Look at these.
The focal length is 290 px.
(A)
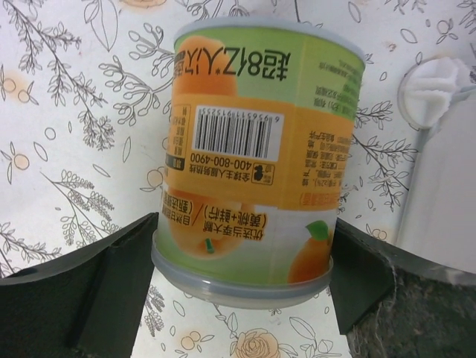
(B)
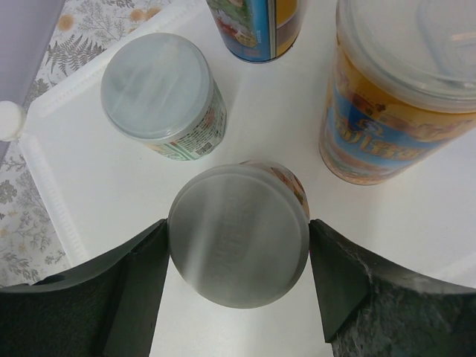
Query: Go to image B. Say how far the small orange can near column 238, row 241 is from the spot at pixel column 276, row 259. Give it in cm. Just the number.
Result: 1.7
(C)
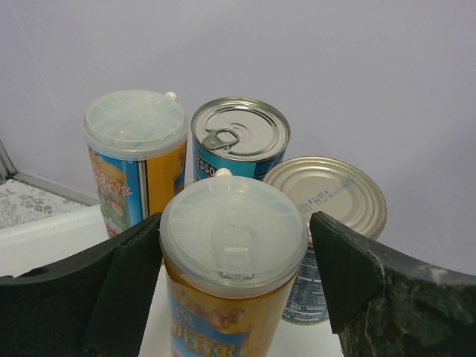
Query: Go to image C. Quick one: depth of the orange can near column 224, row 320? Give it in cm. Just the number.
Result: 12.0
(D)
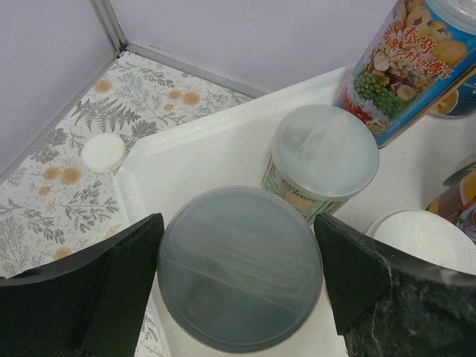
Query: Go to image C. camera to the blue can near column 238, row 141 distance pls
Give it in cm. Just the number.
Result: 24.4
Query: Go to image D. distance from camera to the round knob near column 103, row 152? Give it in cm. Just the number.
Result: 23.9
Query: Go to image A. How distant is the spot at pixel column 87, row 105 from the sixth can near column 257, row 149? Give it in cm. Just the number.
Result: 11.5
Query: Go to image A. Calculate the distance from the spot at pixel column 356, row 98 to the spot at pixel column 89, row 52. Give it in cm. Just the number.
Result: 13.5
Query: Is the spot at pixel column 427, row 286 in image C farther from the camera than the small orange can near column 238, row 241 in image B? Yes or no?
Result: no
